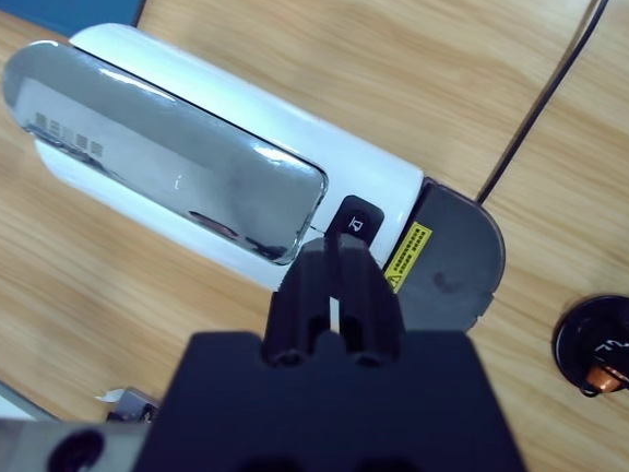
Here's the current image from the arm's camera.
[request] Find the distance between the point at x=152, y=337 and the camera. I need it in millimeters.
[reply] It's 416 millimeters away.
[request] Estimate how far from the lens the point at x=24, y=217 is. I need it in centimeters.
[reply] Somewhere near 42.8 centimeters.
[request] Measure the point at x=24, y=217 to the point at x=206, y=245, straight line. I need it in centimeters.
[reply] Around 41.0 centimeters, point to point.
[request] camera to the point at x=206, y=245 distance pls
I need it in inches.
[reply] About 6.6 inches from the camera.
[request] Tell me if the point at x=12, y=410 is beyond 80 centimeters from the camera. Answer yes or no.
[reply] no
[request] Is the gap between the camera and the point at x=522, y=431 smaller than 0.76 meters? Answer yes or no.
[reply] yes
